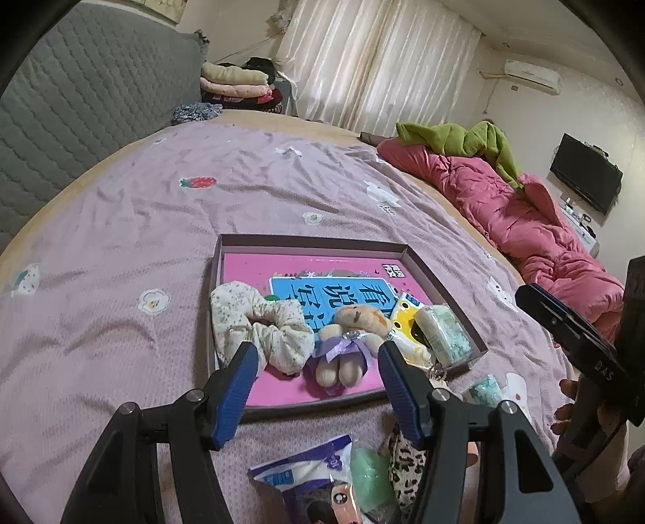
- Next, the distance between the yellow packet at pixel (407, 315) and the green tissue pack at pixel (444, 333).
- 2.1 in
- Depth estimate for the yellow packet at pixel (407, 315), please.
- 11.3 in
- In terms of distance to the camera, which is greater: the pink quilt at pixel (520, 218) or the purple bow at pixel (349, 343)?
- The pink quilt
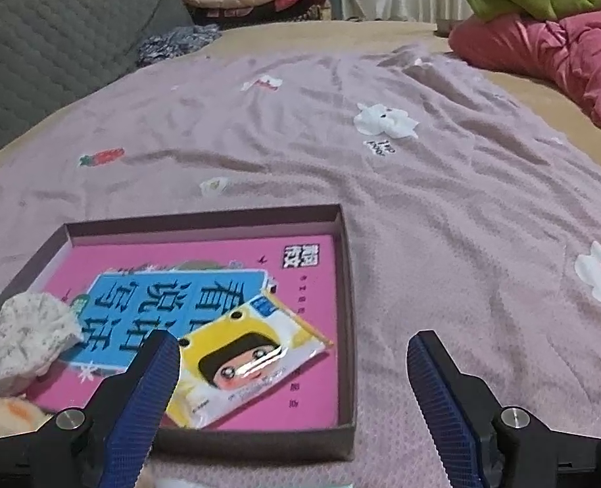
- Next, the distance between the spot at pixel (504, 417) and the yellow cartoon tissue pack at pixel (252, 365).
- 7.4 in
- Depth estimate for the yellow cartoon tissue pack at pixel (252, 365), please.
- 9.6 in
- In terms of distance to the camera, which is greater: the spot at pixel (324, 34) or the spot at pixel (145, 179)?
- The spot at pixel (324, 34)
